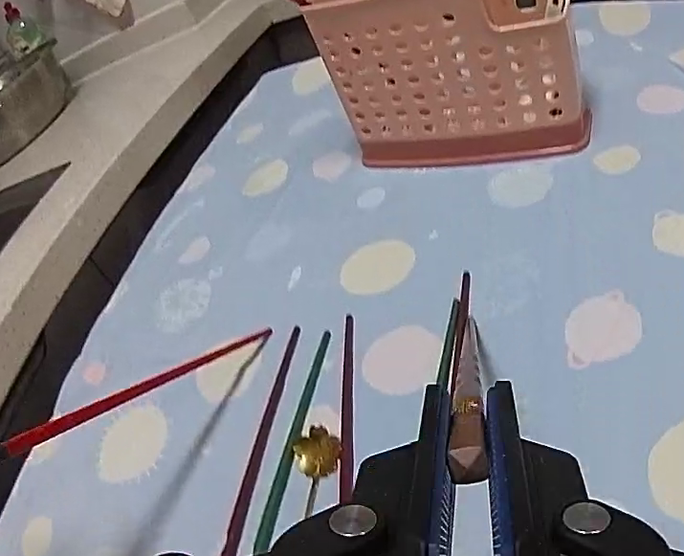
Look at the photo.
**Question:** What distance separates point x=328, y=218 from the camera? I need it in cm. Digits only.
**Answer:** 45.3

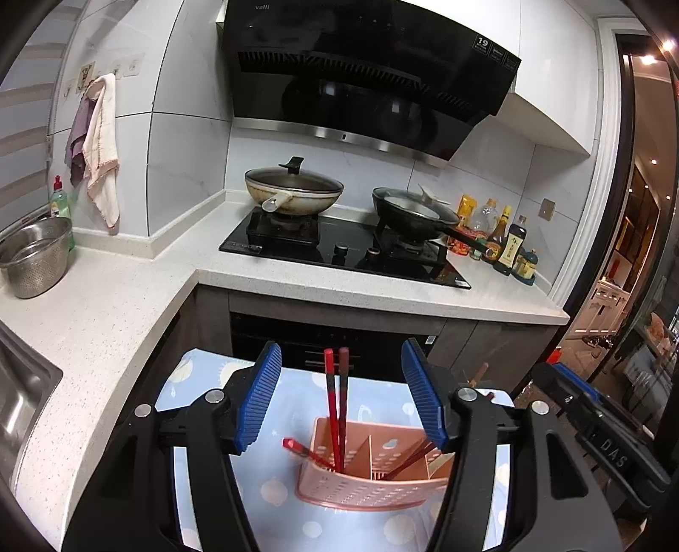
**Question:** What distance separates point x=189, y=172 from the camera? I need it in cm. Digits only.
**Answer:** 65.6

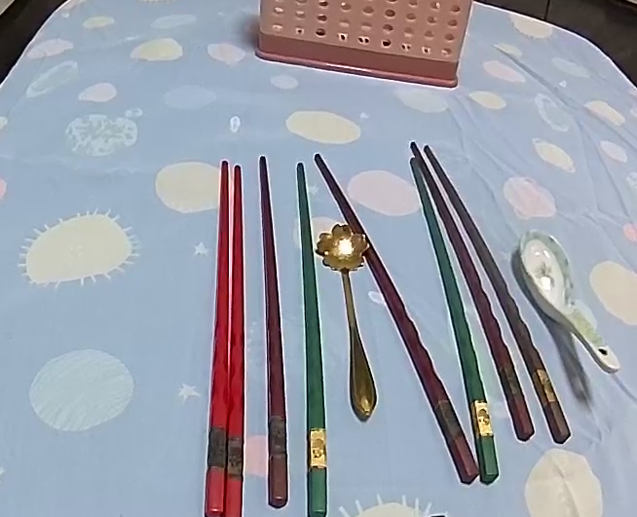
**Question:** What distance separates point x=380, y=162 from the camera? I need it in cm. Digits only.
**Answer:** 41.3

